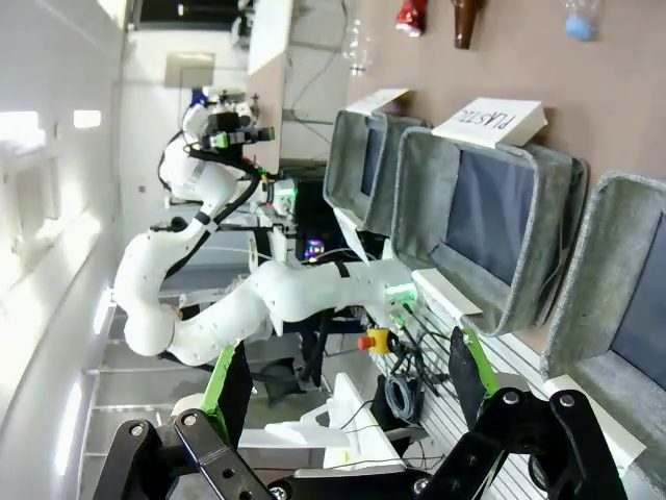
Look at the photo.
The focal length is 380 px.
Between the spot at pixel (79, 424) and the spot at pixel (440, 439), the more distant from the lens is the spot at pixel (79, 424).
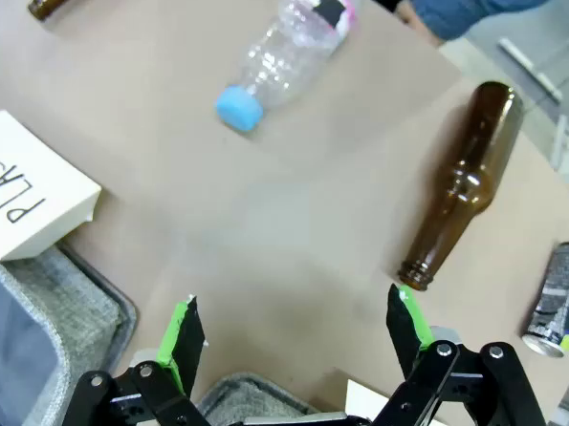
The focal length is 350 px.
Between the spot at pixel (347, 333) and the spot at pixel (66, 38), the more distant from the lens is the spot at pixel (66, 38).
